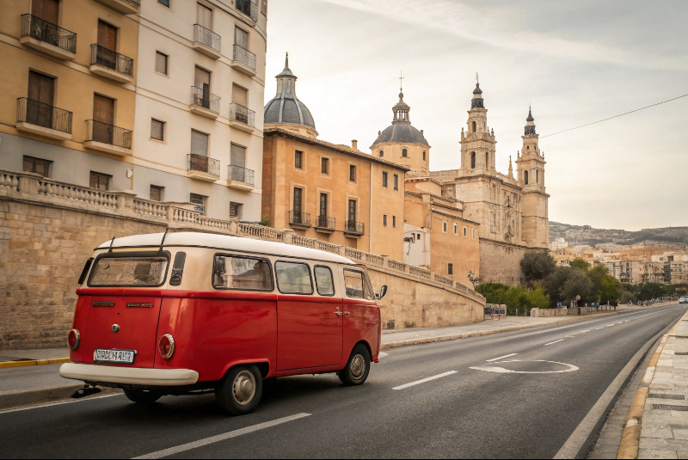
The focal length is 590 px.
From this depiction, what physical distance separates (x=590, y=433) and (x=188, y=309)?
5.28m

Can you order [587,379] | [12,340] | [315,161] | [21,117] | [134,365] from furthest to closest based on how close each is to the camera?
[315,161], [21,117], [12,340], [587,379], [134,365]

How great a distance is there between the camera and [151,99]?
88.1 ft

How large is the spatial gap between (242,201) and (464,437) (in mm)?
26600

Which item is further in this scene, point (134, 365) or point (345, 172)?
point (345, 172)

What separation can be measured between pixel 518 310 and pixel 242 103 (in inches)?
1734

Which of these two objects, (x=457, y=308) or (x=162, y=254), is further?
(x=457, y=308)

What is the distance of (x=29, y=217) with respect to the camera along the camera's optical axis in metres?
17.9

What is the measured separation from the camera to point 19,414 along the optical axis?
25.5 ft

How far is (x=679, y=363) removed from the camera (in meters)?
13.9

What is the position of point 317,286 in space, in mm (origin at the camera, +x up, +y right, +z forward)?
(-934, -432, 9641)

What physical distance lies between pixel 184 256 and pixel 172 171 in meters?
21.5

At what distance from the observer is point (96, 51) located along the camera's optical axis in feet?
78.4

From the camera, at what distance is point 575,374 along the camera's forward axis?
1316 cm

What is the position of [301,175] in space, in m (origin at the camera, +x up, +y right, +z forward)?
(3.63, -2.85, 39.22)

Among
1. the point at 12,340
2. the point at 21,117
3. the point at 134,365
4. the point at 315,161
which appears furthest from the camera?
the point at 315,161

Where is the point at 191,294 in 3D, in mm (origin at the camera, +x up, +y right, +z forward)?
(-813, -1924, 7383)

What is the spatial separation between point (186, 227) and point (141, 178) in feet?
15.1

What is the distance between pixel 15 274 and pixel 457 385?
13609 millimetres

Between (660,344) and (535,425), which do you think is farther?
(660,344)

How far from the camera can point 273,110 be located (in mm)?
62312

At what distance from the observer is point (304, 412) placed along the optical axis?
8.16m

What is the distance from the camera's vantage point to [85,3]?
2367 cm
